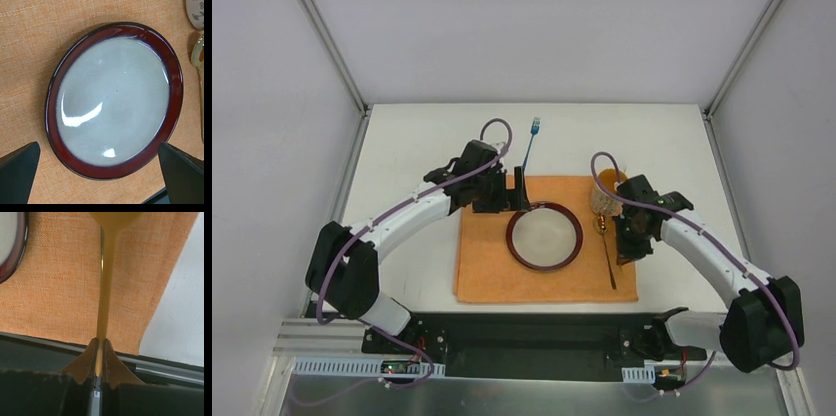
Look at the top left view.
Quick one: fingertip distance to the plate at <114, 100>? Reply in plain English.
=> Right now, the plate at <114, 100> is 0.120 m from the gripper tips.
